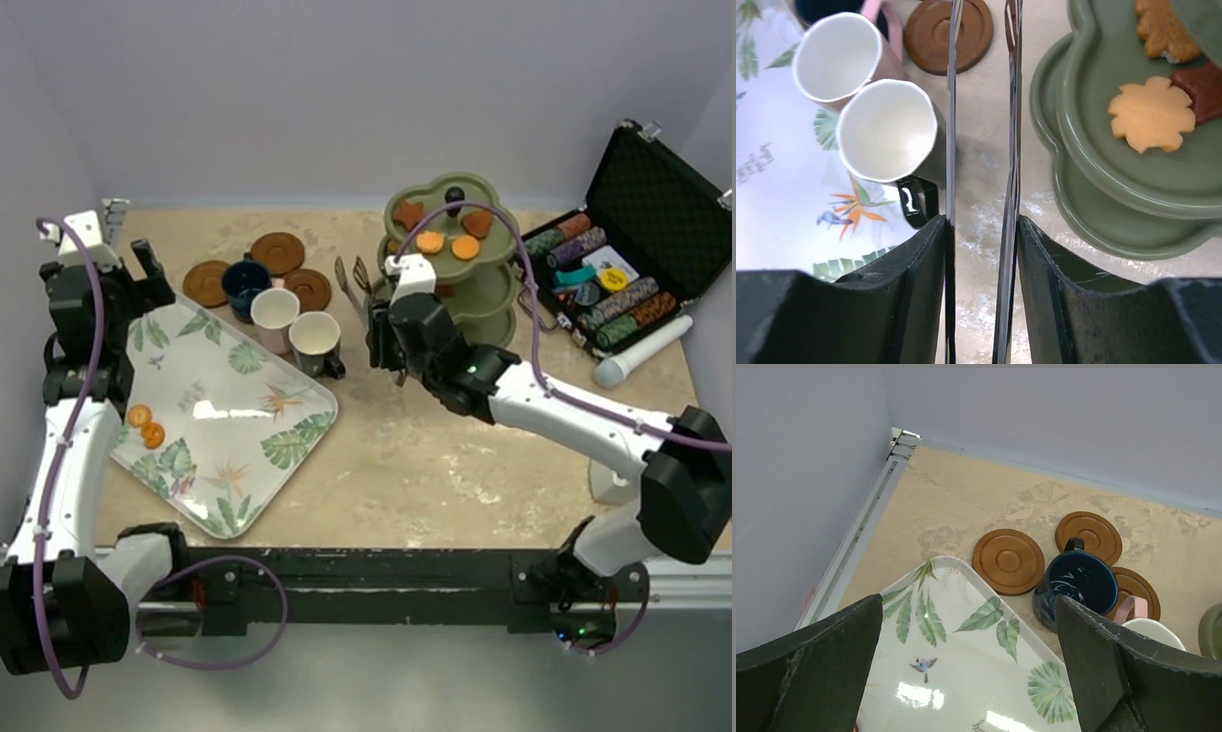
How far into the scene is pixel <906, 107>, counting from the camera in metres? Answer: 0.240 m
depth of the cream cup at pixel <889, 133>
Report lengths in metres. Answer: 0.251 m
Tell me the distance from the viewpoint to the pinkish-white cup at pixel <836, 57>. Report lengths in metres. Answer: 0.272 m
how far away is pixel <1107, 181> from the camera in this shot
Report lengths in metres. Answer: 0.167 m
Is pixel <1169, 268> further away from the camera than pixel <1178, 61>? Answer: yes
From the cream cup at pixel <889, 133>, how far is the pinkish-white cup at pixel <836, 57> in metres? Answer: 0.095 m
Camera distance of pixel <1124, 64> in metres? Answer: 0.177 m
